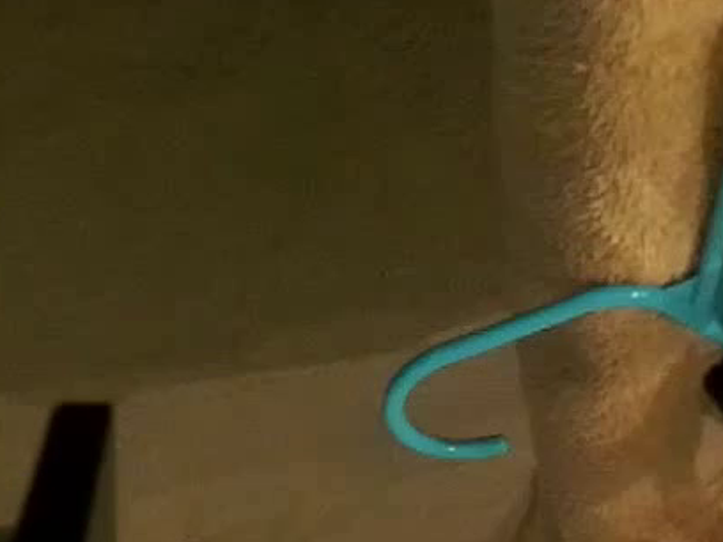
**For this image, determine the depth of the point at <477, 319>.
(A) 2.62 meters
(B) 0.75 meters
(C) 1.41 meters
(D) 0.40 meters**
C

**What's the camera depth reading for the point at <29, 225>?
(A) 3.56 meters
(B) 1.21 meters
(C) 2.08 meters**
B

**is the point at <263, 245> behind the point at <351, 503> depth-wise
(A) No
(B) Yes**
A

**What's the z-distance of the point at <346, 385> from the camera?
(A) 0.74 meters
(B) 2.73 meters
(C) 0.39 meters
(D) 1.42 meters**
D

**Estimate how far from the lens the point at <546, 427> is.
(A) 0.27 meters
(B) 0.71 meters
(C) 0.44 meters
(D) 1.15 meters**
C

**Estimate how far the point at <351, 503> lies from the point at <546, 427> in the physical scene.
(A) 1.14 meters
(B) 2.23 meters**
A

